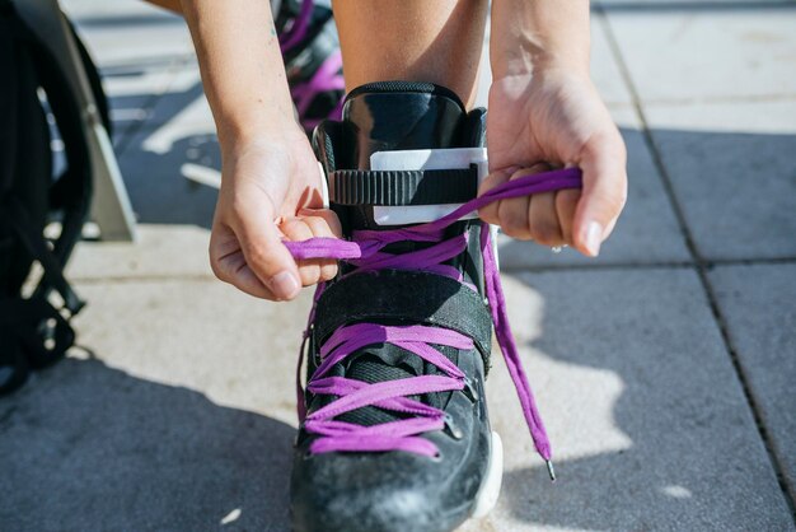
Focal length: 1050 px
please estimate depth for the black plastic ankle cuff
Roughly 0.590 m
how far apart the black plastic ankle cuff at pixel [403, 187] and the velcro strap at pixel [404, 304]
Roughly 0.067 m
